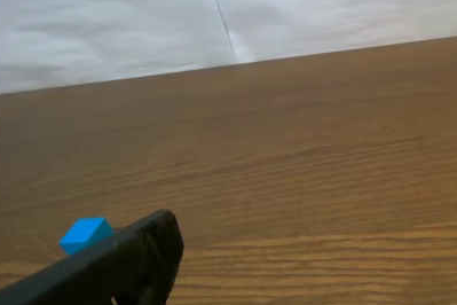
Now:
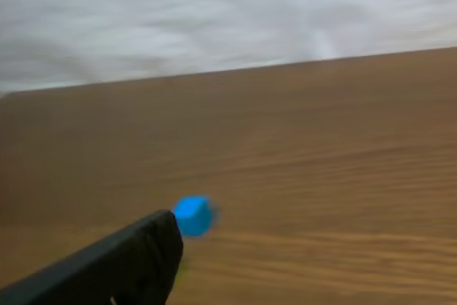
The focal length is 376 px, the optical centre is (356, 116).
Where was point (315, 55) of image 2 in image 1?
[231, 59]
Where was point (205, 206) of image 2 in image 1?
[106, 227]
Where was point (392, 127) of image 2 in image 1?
[310, 129]
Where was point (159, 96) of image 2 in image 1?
[52, 110]
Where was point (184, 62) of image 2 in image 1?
[82, 70]
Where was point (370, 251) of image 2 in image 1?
[288, 255]
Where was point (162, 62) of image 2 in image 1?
[54, 71]
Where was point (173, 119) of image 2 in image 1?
[69, 135]
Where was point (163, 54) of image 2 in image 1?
[55, 62]
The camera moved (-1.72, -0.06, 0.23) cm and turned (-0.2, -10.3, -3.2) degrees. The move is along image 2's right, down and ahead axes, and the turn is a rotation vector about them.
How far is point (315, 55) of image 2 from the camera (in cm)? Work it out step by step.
Same point in image 1: (231, 59)
Lens distortion: small
Without the rotation = (231, 59) rotated by (0.2, 10.3, 3.2) degrees = (306, 55)
Shift in x = 306 - 315 = -9 px, too small to triangulate
Depth by eye ~ 67.5 cm
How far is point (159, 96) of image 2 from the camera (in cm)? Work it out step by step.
Same point in image 1: (52, 110)
Lens distortion: small
Without the rotation = (52, 110) rotated by (0.2, 10.3, 3.2) degrees = (151, 96)
Shift in x = 151 - 159 = -8 px, too small to triangulate
Depth by eye ~ 67.4 cm
